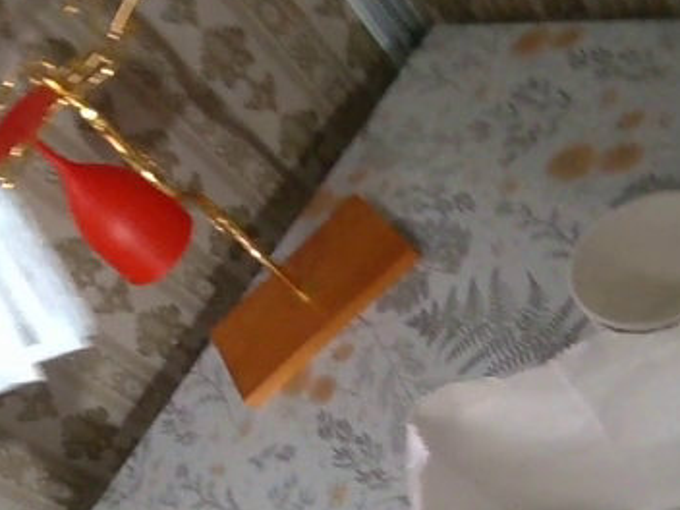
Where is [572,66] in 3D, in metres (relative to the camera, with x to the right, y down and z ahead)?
(0.211, -0.171, 0.733)

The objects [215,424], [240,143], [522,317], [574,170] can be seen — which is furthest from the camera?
[240,143]

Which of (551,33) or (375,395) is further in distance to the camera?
(551,33)

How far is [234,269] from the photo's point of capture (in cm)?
89.4

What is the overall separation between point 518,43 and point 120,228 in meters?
0.45

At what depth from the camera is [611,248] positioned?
0.46m

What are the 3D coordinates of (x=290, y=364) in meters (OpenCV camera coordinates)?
(-0.046, 0.102, 0.700)

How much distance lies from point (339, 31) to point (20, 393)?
550 millimetres

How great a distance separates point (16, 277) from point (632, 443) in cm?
21.7

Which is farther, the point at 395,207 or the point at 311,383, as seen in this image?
the point at 395,207

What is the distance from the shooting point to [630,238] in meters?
0.46

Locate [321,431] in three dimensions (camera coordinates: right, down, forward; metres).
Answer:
(-0.016, 0.153, 0.649)

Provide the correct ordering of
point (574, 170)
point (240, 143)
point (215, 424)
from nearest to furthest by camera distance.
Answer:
point (574, 170) < point (215, 424) < point (240, 143)

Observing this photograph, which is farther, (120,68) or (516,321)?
(120,68)

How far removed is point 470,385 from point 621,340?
4.9 cm

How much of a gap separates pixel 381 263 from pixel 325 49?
0.33 meters

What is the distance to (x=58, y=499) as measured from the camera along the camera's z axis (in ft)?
2.65

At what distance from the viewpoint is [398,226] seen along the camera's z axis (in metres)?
0.74

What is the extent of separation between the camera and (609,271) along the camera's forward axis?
17.76 inches

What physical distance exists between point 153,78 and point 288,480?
1.412 feet

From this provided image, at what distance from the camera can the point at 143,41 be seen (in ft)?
2.51

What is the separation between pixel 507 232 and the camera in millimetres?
662

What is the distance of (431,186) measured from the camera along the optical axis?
74.9cm
